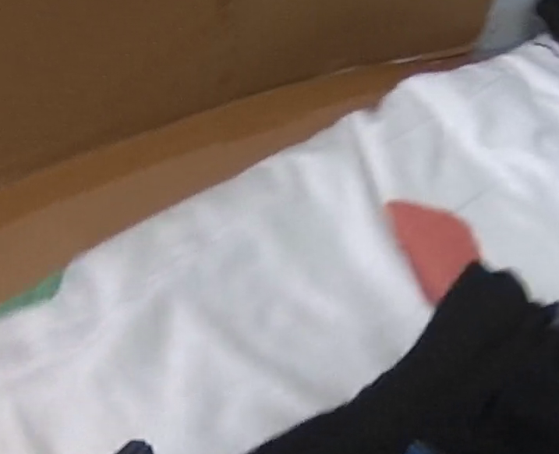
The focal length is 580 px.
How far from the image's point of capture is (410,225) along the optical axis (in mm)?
300

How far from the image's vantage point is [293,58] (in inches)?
14.92

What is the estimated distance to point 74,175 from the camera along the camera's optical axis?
0.333 metres

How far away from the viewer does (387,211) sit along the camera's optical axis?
0.999 ft

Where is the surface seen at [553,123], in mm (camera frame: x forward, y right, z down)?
(363, 187, -76)

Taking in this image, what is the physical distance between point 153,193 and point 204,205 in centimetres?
4.6

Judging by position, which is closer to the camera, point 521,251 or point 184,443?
point 184,443

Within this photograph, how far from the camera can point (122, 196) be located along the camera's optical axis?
12.74 inches

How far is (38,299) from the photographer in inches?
9.97

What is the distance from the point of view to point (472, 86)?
361 mm

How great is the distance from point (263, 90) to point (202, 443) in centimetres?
24.9

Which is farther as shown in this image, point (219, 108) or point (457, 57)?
point (457, 57)

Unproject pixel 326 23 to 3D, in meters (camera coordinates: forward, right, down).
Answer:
(0.370, 0.031, -0.137)

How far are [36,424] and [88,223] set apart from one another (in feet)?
0.422

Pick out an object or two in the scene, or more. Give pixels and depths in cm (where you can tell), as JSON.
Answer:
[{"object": "black knit garment", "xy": [519, 390]}, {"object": "cream sheet", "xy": [246, 312], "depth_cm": 25.7}, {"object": "brown cardboard sheet", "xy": [51, 0], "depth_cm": 26.8}]

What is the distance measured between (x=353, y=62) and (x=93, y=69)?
0.189m

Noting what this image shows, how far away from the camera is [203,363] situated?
0.239 meters

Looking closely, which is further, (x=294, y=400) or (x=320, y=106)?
(x=320, y=106)
